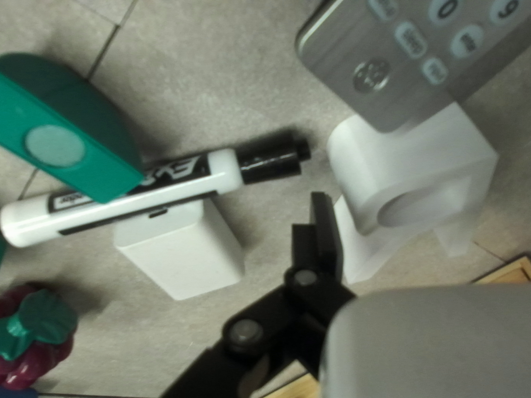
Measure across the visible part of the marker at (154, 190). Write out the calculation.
Real size ≈ 12.0 cm
Opposite edges: (1, 230), (309, 150)
Size in the image = √((309 − 1)² + (230 − 150)²) = 318 px
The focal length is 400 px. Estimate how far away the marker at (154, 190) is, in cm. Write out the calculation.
Depth = focal length × real size ÷ size in the image = 400 × 12.0 ÷ 318 = 15.1 cm
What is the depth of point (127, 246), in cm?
15.9
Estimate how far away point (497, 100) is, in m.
0.17
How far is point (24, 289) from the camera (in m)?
0.20
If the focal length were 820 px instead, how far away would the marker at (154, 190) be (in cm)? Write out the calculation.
Depth = focal length × real size ÷ size in the image = 820 × 12.0 ÷ 318 = 30.9 cm
